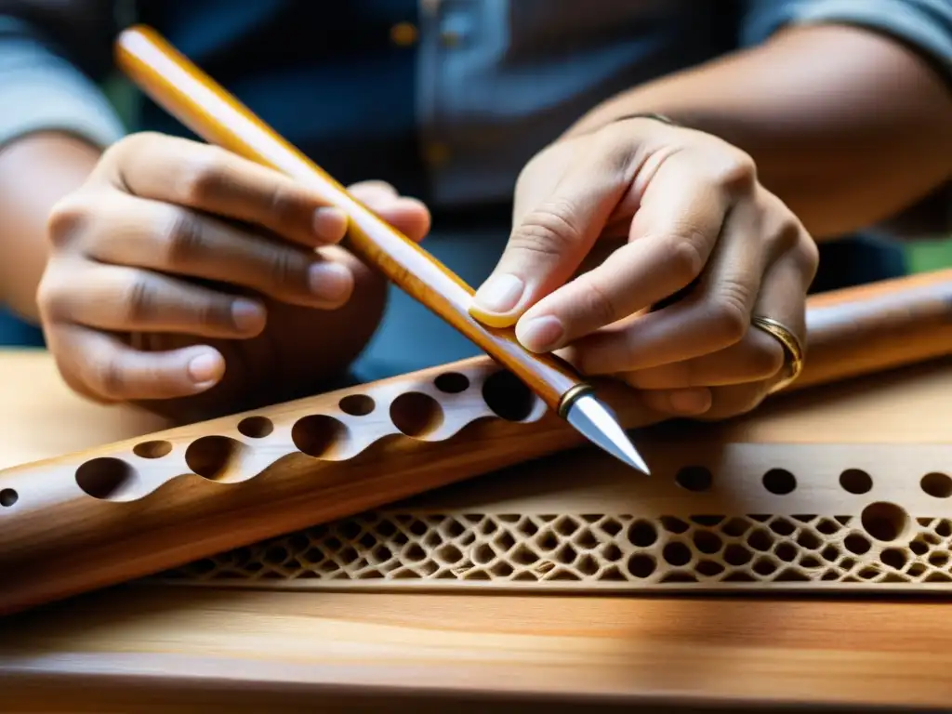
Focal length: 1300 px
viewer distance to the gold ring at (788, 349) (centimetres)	36.0
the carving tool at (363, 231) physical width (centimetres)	1.1
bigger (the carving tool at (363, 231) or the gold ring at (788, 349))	carving tool
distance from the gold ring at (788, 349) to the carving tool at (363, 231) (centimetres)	12.6
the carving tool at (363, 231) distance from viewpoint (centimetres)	38.1
